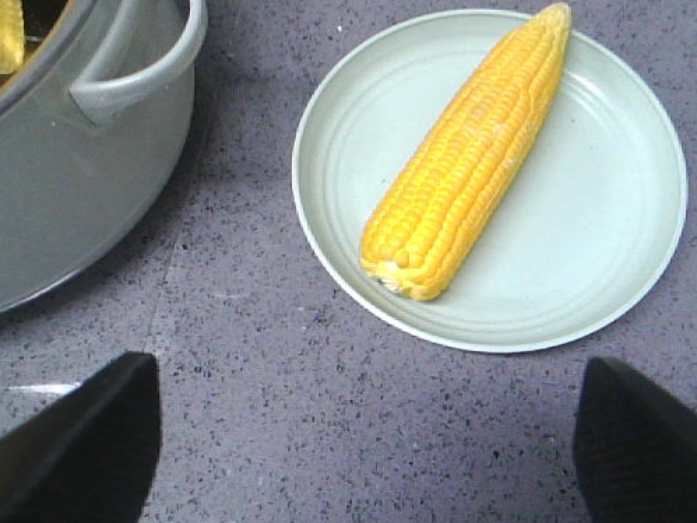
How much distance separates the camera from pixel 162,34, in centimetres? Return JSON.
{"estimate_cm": 29.9}
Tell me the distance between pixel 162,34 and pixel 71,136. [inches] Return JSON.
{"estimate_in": 2.4}
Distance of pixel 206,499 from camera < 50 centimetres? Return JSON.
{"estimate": true}
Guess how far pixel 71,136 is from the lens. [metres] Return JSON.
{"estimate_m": 0.272}
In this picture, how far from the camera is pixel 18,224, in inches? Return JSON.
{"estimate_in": 11.2}
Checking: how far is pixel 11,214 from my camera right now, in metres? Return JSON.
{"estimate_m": 0.277}
